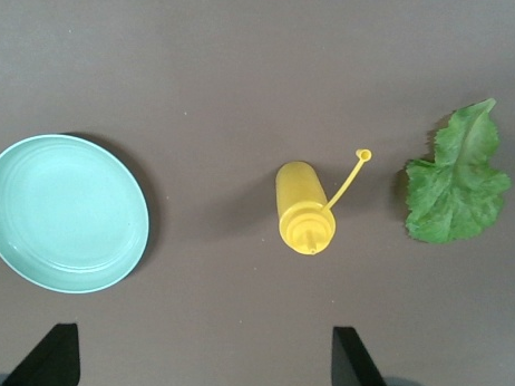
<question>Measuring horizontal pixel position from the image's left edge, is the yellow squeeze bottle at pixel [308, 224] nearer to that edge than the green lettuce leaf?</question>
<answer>yes</answer>
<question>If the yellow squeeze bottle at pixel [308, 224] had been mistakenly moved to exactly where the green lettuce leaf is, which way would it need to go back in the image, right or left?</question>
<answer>left</answer>
